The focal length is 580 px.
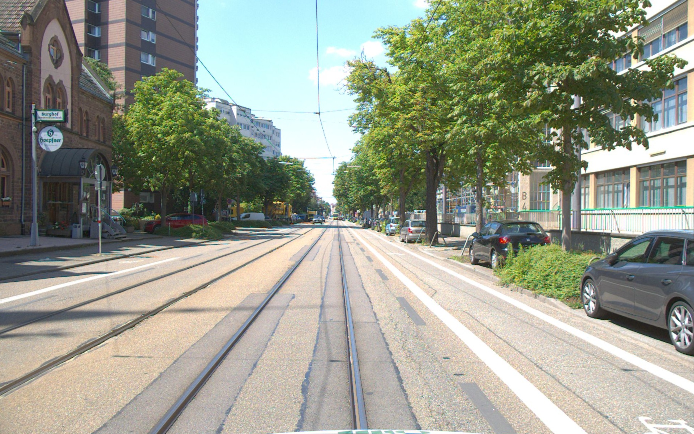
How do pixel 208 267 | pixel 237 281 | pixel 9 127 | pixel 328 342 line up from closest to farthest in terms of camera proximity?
pixel 328 342
pixel 237 281
pixel 208 267
pixel 9 127

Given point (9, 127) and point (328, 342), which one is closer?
point (328, 342)

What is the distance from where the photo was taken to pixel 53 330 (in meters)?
7.65

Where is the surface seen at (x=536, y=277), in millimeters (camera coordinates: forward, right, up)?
(12666, 3982, -1316)

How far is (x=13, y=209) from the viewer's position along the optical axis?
26723mm

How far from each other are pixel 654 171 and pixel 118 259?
102 feet

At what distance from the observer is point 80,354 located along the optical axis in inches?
249

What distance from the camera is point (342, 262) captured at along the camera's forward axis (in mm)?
19798

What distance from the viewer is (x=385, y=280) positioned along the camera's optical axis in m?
13.9

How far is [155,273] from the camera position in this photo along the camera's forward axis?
1519 cm

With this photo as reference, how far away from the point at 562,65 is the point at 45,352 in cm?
1046

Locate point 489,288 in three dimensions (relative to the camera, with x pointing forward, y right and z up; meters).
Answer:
(13.26, 3.11, -1.62)

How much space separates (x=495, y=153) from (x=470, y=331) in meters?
20.9

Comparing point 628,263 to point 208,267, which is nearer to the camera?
point 628,263

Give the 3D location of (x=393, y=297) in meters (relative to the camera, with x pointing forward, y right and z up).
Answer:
(11.06, 0.76, -1.52)

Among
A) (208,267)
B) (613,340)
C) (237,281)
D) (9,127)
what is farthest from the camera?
(9,127)

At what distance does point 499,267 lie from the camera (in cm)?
1563

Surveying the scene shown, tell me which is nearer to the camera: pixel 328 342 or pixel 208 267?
pixel 328 342

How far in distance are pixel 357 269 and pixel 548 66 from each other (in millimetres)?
7594

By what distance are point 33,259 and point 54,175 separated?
35.0 ft

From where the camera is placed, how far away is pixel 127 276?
47.3ft

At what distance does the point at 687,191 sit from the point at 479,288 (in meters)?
22.8

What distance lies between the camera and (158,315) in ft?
28.7
